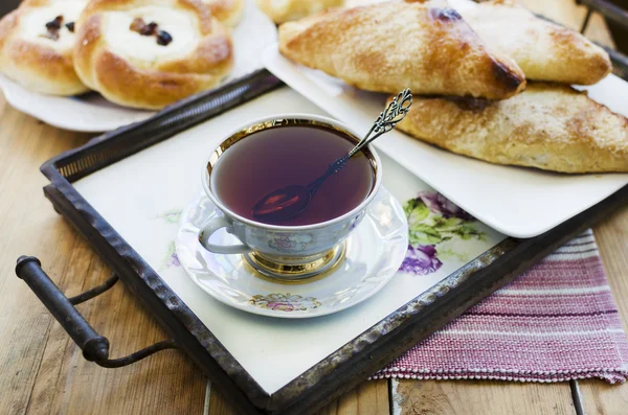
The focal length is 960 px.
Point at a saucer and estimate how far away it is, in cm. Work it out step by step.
Pixel: (312, 293)
Edge pixels: (186, 272), (402, 259)
Apparent size = √((402 - 186)² + (272 - 259)²) = 216 px
Real size ≈ 13.2 cm
Distance from the camera = focal length · real size / apparent size = 960 · 13.2 / 216 = 58.7 cm
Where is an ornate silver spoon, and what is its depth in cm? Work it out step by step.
Pixel: (305, 193)
Edge pixels: (261, 221), (411, 99)
Apparent size = √((411 - 261)² + (221 - 99)²) = 193 px
Real size ≈ 11.5 cm
Distance from the camera = focal length · real size / apparent size = 960 · 11.5 / 193 = 57.2 cm
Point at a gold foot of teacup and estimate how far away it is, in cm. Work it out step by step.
Pixel: (296, 264)
Edge pixels: (249, 264), (341, 261)
Apparent size = √((341 - 249)² + (264 - 261)²) = 92 px
Real size ≈ 5.6 cm
Distance from the camera = focal length · real size / apparent size = 960 · 5.6 / 92 = 58.4 cm
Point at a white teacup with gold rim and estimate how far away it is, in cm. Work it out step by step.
Pixel: (281, 170)
Edge pixels: (201, 241), (373, 147)
Apparent size = √((373 - 201)² + (241 - 147)²) = 196 px
Real size ≈ 11.7 cm
Distance from the camera = focal length · real size / apparent size = 960 · 11.7 / 196 = 57.3 cm
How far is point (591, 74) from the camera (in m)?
0.69
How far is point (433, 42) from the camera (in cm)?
68.9
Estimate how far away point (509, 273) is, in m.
0.60
